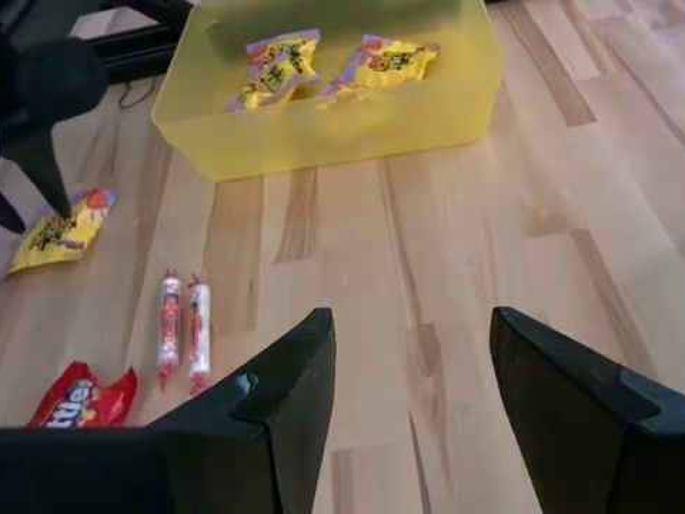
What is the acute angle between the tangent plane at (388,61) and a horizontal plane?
Approximately 3 degrees.
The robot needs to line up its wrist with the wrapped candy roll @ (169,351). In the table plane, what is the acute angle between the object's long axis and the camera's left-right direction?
Approximately 79 degrees.
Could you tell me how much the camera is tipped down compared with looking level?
Approximately 52 degrees.
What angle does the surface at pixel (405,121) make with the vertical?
Approximately 2 degrees.
